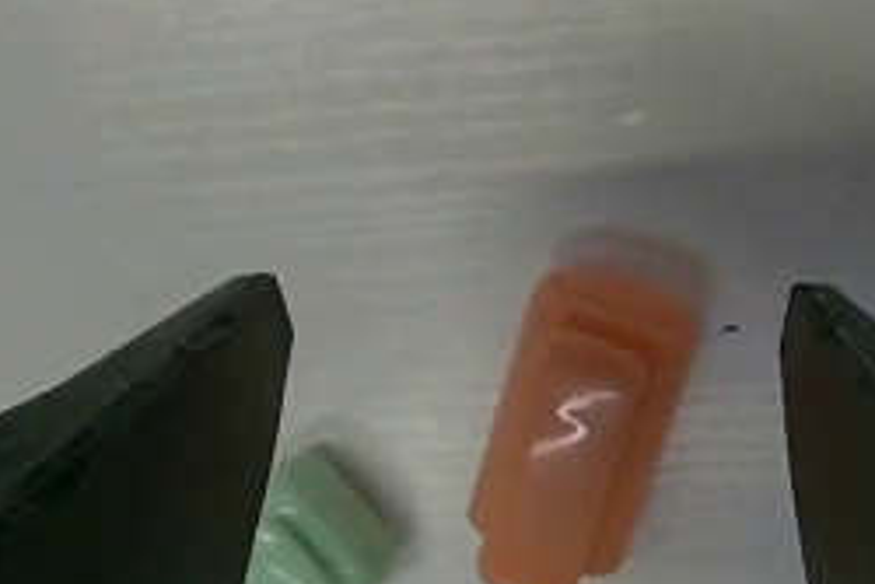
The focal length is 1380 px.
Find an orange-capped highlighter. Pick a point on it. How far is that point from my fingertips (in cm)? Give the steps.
Where the fingertips would meet: at (526, 321), depth ≈ 14.9 cm
Orange-capped highlighter: at (607, 344), depth ≈ 18.2 cm
Forward = object depth - fingertip depth = 18.2 - 14.9 = 3.3 cm
Right of the fingertips ≈ 0.9 cm
Down from the fingertips ≈ 0.7 cm
Straight-line distance = sqrt(forward^2 + right^2 + down^2) = sqrt(3.3^2 + 0.9^2 + 0.7^2) = 3.5 cm
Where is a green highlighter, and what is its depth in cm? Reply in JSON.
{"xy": [327, 547], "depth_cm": 19.8}
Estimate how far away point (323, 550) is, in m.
0.198
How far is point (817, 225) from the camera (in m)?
0.186
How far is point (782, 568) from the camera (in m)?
0.196
